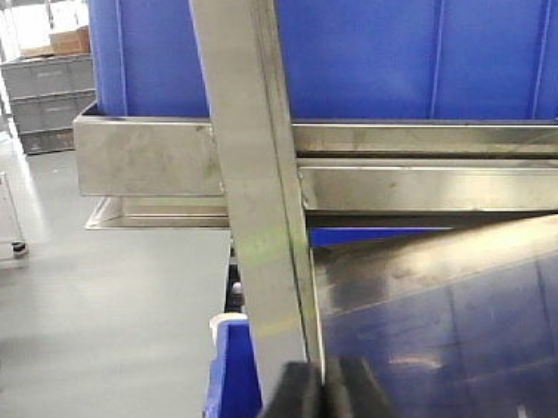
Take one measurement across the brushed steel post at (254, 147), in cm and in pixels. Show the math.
Physical size ≈ 6.4 cm
Opposite edges: (217, 152), (293, 142)
Size in pixels = √((293 − 217)² + (152 − 142)²) = 77 px
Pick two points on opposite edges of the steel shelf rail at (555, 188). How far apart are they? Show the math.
Physical size ≈ 4.3 cm
Opposite edges: (555, 161), (555, 210)
Size in pixels = 210 − 161 = 49 px
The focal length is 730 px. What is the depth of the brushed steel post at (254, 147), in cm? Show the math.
Depth = focal length × physical size / size in pixels = 730 × 6.4 / 77 = 60.7 cm
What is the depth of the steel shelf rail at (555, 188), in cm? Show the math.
Depth = focal length × physical size / size in pixels = 730 × 4.3 / 49 = 64.1 cm
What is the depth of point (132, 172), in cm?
65.3
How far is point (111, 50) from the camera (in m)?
0.69
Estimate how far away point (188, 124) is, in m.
0.64
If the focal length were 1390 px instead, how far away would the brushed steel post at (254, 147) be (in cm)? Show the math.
Depth = focal length × physical size / size in pixels = 1390 × 6.4 / 77 = 115.5 cm
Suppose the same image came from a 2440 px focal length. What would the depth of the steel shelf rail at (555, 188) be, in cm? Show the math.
Depth = focal length × physical size / size in pixels = 2440 × 4.3 / 49 = 214.1 cm
